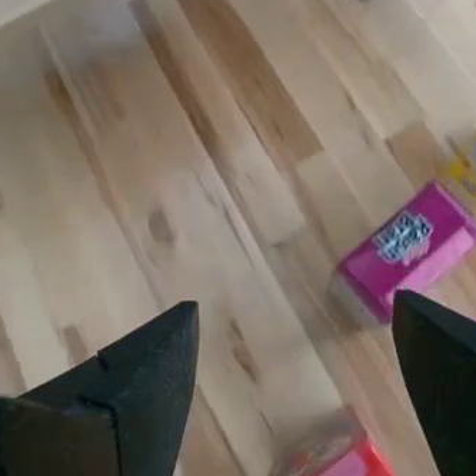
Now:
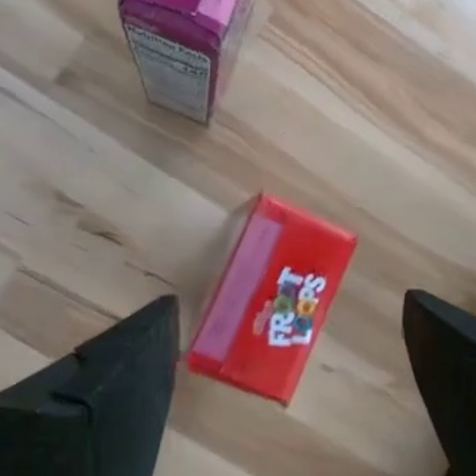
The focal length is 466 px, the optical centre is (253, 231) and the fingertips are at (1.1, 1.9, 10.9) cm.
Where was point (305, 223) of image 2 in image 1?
out of view
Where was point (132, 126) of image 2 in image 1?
[307, 301]
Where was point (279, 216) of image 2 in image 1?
[370, 463]
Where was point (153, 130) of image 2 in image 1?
[320, 312]
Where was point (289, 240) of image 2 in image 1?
out of view
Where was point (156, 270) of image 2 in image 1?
[268, 416]
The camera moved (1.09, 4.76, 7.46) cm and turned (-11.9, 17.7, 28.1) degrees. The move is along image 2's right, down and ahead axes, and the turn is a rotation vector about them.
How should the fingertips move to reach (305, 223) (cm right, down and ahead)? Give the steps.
Match in image 1: out of view, so can't triangulate
Estimated depth ~ 18.4 cm
Right of the camera = (x - centre x) * depth / focal length = (305 - 253) * 18.4 / 466 = 2.1 cm
Down from the camera = (y - centre y) * depth / focal length = (223 - 231) * 18.4 / 466 = -0.3 cm
Offset = (right, down, depth) - fingertips = (2.1, -0.3, 18.4) - (1.1, 1.9, 10.9) = (1.0, -2.2, 7.5) cm
Would the fingertips close on that exact spot? no
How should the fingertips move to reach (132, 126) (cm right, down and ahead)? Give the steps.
Match in image 1: (307, 301)
Lens distortion: small
With the camera's turn undone = (307, 301) rotated by (11.9, -17.7, -28.1) degrees = (170, 208)
Parallax in y = 208 - 126 = 82 px
Pixels from centre = 208 - 231 = -23 px
Depth = (focal length * move down - pixels from centre * move ahead) / parallax = (466 * 4.76 - (-23) * 7.46) / 82 = (2218.16 - (-171.58)) / 82 = 2389.74 / 82 = 29.1 cm
Right of the camera = (x - centre x) * depth / focal length = (132 - 253) * 29.1 / 466 = -7.6 cm
Down from the camera = (y - centre y) * depth / focal length = (126 - 231) * 29.1 / 466 = -6.6 cm
Offset = (right, down, depth) - fingertips = (-7.6, -6.6, 29.1) - (1.1, 1.9, 10.9) = (-8.7, -8.5, 18.2) cm
Would the fingertips close on that exact spot? no
